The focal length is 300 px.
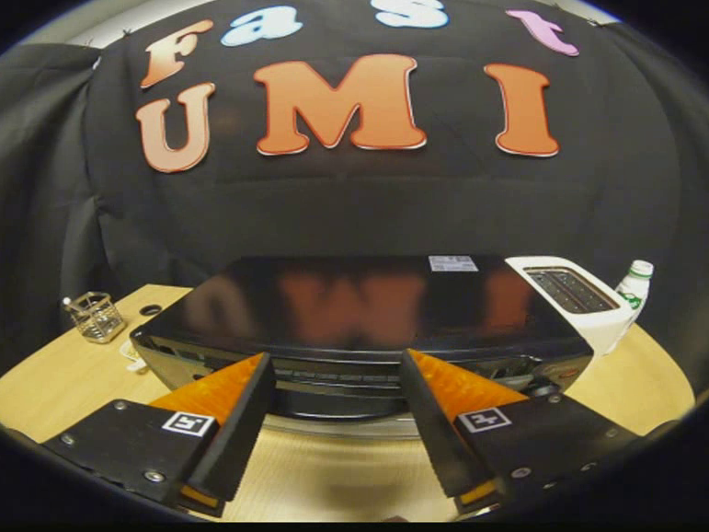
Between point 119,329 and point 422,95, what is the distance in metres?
0.919

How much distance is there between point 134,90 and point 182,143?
33.8cm

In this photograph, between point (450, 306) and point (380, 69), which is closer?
point (450, 306)

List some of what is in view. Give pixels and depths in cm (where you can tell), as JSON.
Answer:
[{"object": "small bottle", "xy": [635, 285]}, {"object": "clear square glass holder", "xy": [94, 317]}, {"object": "table", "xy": [43, 384]}, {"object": "white slot toaster", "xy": [573, 293]}, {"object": "toaster oven", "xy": [358, 314], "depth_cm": 24.4}]

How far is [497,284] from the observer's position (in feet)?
0.921

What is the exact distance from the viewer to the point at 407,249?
0.706 meters

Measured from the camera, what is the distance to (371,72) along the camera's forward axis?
0.532 metres

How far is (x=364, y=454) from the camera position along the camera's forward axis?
0.913 ft

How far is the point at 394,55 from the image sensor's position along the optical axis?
504 millimetres

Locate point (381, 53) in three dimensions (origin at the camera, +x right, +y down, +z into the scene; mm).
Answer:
(70, -537, 508)

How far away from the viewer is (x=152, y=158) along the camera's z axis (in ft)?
2.304

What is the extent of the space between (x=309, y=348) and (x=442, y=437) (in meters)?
0.130

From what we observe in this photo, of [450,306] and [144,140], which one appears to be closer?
[450,306]

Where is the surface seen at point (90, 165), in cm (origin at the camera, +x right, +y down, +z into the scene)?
(-97.9, -42.1, 73.2)

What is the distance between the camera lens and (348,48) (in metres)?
0.511

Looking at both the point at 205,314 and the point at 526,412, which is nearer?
the point at 526,412

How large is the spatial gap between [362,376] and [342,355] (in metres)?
0.021

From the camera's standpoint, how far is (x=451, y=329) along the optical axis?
0.694ft
